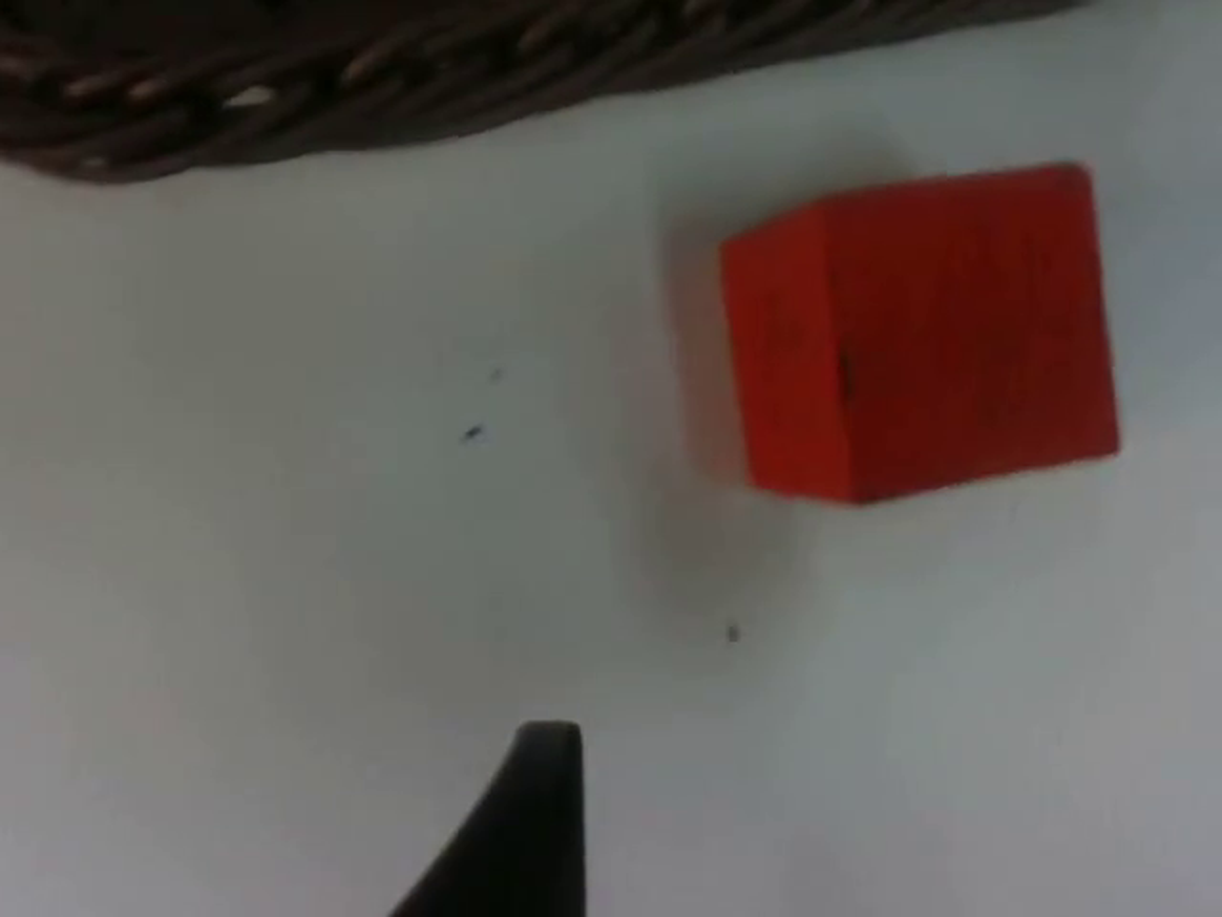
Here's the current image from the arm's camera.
Q1. check: width of the red cube < 9 cm?
A1. Yes

Q2. Give me the depth of the red cube. Give it in cm.
A2. It's about 19 cm away.

